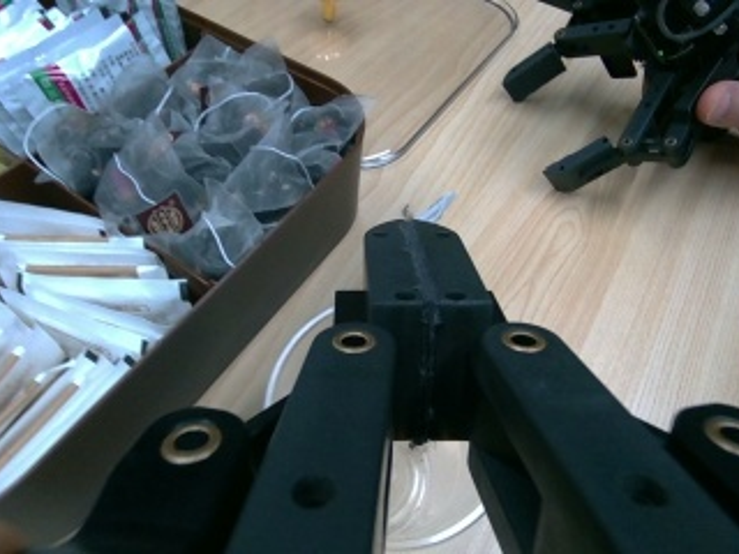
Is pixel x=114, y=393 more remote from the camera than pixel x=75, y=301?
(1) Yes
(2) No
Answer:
(2) No
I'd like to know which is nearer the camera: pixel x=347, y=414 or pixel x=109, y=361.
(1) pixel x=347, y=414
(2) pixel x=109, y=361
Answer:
(1) pixel x=347, y=414
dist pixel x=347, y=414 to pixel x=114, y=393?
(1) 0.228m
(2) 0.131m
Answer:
(2) 0.131m
